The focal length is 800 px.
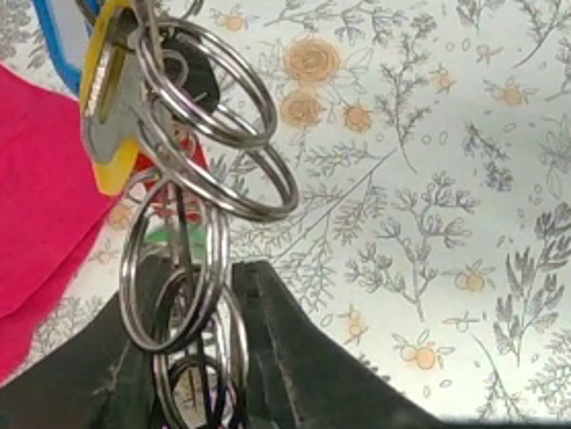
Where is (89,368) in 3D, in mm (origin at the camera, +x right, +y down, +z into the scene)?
(-22, 17, 90)

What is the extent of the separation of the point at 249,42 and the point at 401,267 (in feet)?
0.650

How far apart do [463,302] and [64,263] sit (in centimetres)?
24.5

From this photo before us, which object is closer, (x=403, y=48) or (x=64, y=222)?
(x=64, y=222)

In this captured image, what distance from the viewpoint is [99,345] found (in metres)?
0.097

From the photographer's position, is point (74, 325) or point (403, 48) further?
point (403, 48)

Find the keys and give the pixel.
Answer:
(103, 74)

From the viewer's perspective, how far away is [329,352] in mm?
99

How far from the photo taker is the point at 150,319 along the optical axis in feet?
0.363

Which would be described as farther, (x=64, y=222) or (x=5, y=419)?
(x=64, y=222)

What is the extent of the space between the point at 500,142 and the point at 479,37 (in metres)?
0.086

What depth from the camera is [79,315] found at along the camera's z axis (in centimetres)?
48.8

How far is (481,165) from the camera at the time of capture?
21.05 inches

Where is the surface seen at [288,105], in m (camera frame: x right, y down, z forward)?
(0.002, -0.075, 0.551)

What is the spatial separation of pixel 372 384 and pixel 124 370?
1.09 inches

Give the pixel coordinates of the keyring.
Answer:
(206,115)

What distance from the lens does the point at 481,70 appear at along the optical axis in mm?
565

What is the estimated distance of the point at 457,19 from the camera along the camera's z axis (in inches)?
22.95

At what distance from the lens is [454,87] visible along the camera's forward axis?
559 mm
